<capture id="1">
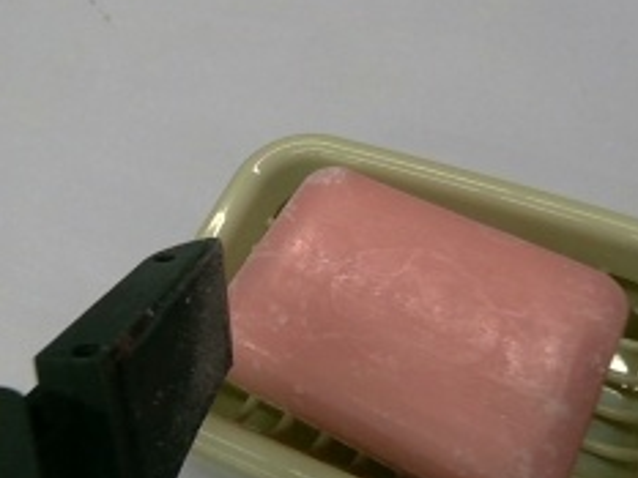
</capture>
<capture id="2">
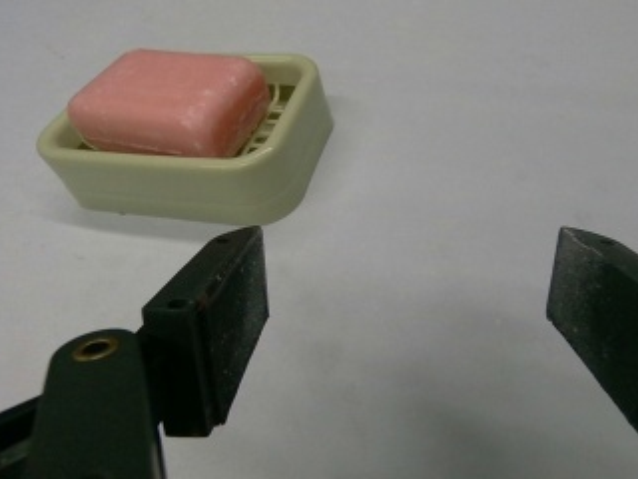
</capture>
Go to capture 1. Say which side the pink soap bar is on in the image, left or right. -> Right
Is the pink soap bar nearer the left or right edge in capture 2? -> Left
